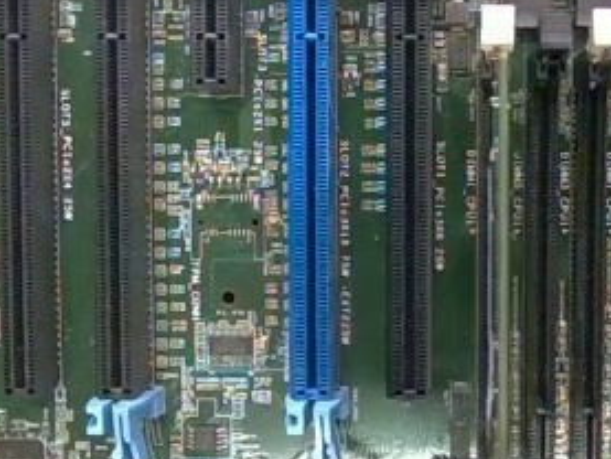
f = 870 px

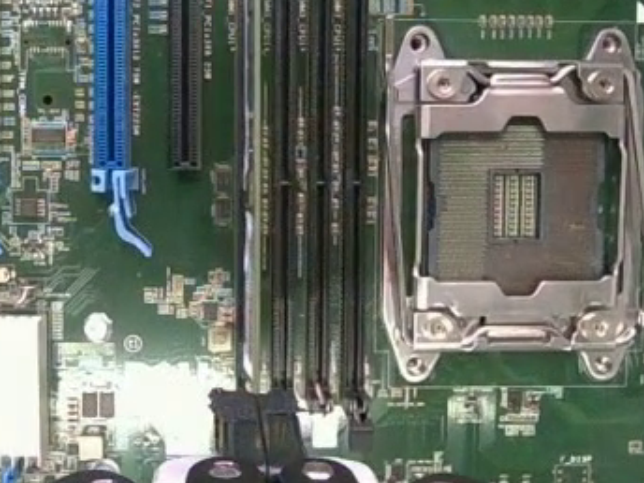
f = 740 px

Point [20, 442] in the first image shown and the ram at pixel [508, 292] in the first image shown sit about 112 millimeters from each other.
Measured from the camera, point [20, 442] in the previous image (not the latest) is 205 millimeters away.
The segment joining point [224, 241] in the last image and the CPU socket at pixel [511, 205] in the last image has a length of 84 millimeters.
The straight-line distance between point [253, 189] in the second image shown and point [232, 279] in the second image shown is 27 millimeters.
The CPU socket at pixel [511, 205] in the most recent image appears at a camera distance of 221 millimeters.
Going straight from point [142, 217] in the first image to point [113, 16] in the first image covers 43 millimeters.
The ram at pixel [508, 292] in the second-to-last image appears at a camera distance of 184 millimeters.
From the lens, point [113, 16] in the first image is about 190 millimeters away.
